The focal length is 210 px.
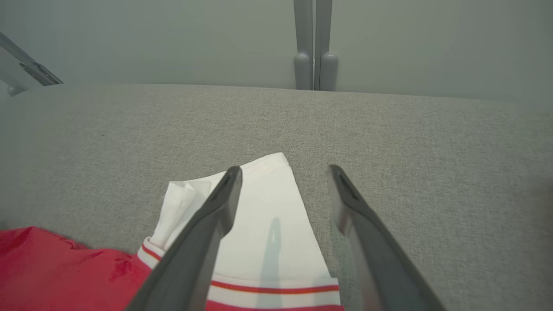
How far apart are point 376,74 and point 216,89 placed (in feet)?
1.296

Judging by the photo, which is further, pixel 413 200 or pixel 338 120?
pixel 338 120

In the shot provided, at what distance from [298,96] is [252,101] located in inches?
2.37

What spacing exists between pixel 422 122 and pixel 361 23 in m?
0.301

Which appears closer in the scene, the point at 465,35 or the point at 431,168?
the point at 431,168

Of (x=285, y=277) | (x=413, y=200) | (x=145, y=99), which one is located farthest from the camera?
(x=145, y=99)

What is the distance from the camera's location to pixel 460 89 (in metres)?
0.482

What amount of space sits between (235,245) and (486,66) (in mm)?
595

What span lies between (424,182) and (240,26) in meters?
0.483

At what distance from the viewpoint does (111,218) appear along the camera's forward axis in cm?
20.5

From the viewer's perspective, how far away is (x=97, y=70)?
0.714 metres

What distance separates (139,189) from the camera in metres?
0.218

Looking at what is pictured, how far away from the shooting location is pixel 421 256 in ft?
0.517

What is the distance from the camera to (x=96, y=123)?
0.943 feet

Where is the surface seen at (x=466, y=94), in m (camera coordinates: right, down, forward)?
(0.446, -0.141, 0.488)

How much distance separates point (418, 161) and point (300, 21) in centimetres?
38.7

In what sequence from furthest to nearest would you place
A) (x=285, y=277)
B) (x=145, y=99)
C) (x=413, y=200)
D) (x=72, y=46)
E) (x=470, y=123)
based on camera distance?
(x=72, y=46) → (x=145, y=99) → (x=470, y=123) → (x=413, y=200) → (x=285, y=277)

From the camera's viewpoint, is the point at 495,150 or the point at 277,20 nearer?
the point at 495,150

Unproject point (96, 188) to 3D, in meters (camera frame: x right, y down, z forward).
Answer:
(-0.195, 0.037, 0.227)

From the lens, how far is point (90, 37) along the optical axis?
59.3cm

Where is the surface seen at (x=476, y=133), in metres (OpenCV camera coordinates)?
(0.203, -0.022, 0.212)

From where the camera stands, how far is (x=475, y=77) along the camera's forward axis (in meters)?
0.452

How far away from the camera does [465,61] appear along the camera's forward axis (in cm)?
43.0
